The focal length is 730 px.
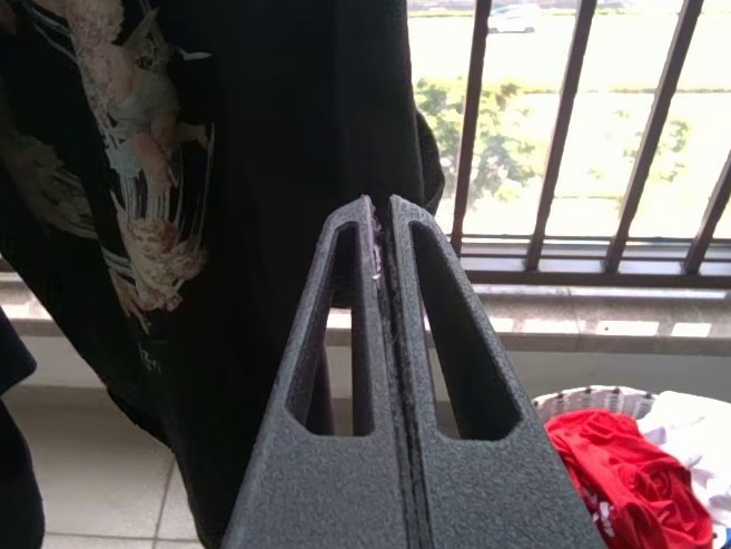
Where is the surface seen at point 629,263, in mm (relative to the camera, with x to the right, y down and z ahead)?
(415, -20, 1185)

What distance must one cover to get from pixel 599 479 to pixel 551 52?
531 mm

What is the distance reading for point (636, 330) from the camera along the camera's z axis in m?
1.163

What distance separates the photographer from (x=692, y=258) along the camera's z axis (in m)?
1.159

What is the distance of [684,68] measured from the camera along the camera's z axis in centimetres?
96.5

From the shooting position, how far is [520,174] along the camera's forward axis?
110.6cm

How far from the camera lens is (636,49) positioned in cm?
94.9

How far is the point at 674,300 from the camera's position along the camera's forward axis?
1209 mm

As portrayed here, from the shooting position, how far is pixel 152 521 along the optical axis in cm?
121.6

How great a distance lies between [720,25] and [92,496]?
119.6 cm

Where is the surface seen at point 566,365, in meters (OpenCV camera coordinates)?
(0.324, 0.146, 1.217)

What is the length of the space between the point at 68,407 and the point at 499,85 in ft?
3.204

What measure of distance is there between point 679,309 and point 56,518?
1093 mm

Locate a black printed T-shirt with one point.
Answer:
(102, 64)

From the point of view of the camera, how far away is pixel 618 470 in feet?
2.766
